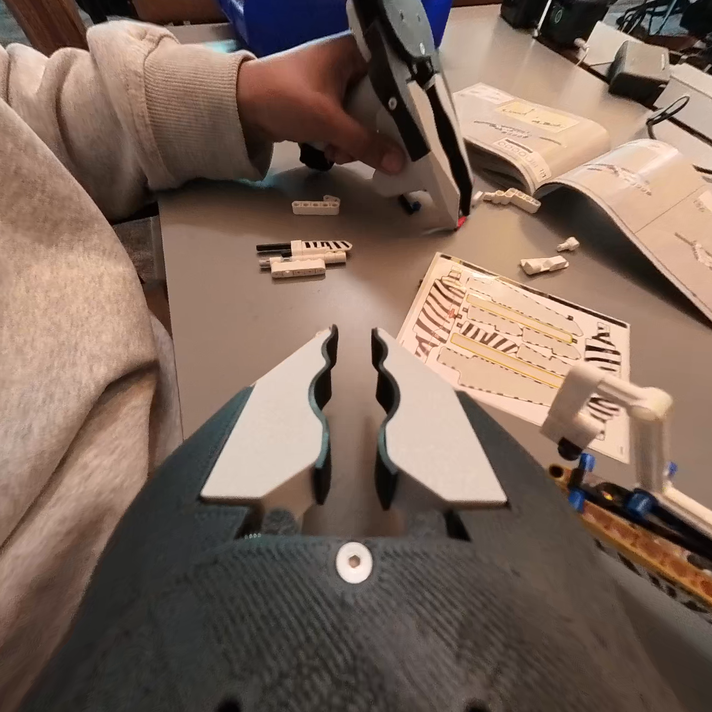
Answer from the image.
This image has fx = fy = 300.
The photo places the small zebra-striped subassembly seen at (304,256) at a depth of 22 cm.
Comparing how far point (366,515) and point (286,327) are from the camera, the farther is point (286,327).
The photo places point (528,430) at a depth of 17 cm.
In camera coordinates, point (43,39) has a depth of 113 cm.
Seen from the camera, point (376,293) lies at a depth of 22 cm.
